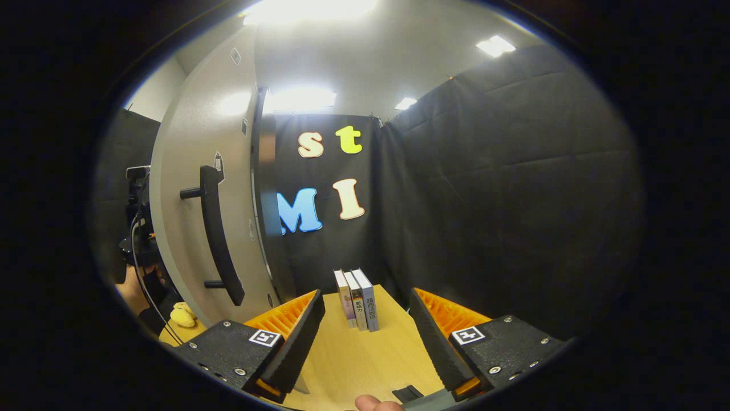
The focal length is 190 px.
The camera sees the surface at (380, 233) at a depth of 113.5 cm.
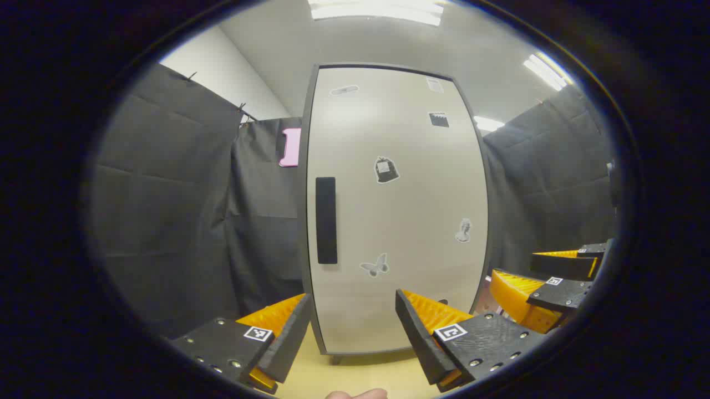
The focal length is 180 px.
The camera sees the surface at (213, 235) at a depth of 74.5 cm.
